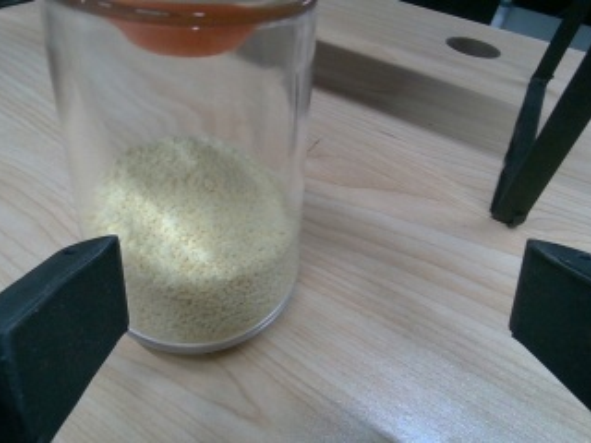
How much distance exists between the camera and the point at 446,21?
0.455 m

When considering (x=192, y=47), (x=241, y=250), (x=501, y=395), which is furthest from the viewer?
(x=501, y=395)

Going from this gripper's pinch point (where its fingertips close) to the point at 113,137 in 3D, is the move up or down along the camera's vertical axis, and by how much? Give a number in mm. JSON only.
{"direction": "up", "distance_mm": 29}

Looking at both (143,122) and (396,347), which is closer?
(143,122)

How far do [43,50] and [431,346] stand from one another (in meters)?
0.327

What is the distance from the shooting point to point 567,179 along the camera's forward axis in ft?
0.856

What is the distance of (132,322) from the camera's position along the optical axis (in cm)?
13.1

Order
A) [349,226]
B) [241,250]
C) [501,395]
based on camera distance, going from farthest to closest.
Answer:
1. [349,226]
2. [501,395]
3. [241,250]

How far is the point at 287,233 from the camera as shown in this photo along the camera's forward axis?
0.132m

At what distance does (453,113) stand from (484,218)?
113mm

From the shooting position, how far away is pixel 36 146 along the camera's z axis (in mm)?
215

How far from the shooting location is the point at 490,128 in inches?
11.62

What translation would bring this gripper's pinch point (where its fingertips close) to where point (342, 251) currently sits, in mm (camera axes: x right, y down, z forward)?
(17, 6, 80)

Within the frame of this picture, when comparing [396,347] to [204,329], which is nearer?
[204,329]

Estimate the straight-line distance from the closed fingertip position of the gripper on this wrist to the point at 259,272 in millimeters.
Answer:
22

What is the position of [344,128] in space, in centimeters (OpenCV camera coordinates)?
(3.3, -6.2, 27.0)

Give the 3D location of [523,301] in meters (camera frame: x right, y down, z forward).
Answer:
(0.051, 0.018, 0.090)

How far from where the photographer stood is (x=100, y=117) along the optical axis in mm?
94

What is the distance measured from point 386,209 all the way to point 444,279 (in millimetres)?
49

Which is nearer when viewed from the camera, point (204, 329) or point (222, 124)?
point (222, 124)

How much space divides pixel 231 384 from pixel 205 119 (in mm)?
94

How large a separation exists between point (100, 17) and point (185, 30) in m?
0.017

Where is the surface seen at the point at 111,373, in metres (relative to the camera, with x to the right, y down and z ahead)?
(-0.064, 0.053, 0.137)

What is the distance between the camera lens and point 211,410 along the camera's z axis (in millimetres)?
133

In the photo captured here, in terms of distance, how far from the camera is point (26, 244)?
6.68 inches

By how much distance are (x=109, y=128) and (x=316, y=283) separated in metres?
0.110

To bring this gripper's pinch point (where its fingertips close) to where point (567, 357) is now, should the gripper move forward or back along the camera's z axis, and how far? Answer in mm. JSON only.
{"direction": "back", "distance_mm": 33}
